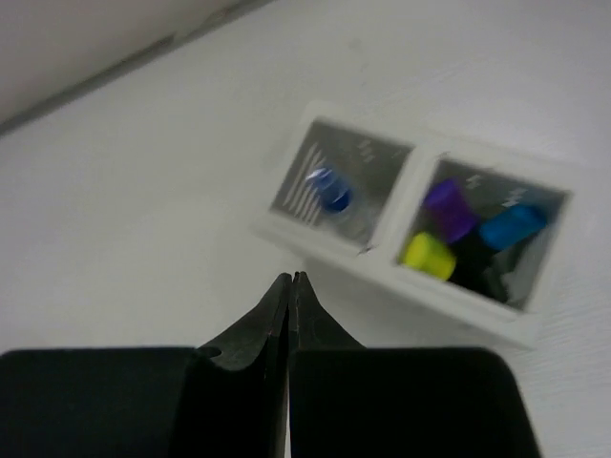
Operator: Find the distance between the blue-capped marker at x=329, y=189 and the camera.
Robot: 23.6 centimetres
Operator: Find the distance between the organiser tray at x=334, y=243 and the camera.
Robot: 24.0 centimetres
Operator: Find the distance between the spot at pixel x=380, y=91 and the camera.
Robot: 39.7 centimetres
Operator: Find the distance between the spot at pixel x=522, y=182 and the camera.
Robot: 22.2 centimetres
